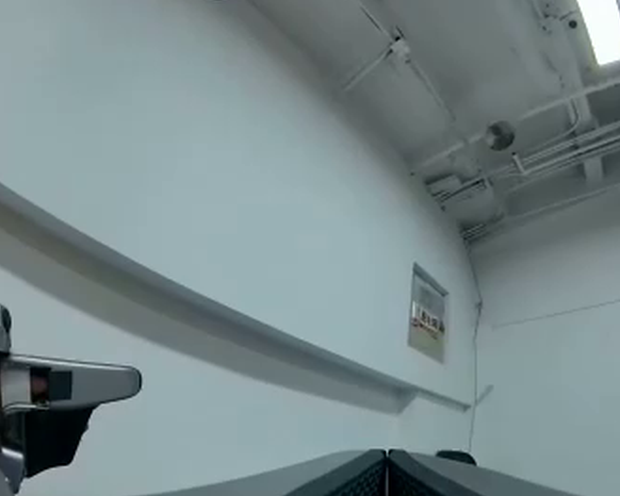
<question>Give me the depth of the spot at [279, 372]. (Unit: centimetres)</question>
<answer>105 cm</answer>
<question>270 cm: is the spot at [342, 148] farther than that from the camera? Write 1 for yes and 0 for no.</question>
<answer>0</answer>
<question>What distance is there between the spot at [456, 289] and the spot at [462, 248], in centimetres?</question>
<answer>50 cm</answer>
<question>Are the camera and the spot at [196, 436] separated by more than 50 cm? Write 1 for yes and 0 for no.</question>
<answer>1</answer>
